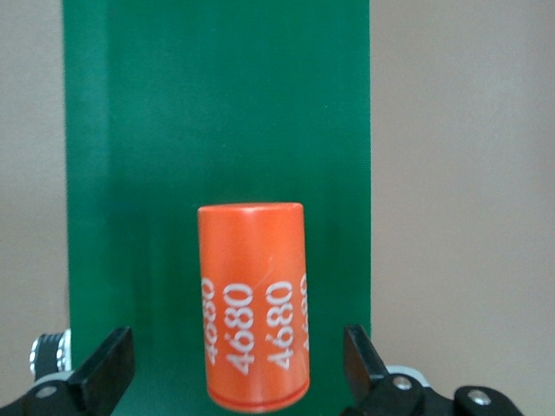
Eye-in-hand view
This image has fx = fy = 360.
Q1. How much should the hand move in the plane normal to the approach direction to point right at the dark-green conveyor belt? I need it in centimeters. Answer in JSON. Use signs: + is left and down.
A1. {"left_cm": 1.3, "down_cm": -10.3}

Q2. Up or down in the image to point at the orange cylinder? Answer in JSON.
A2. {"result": "up"}

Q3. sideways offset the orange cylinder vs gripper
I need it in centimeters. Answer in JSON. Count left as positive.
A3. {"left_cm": -0.7}

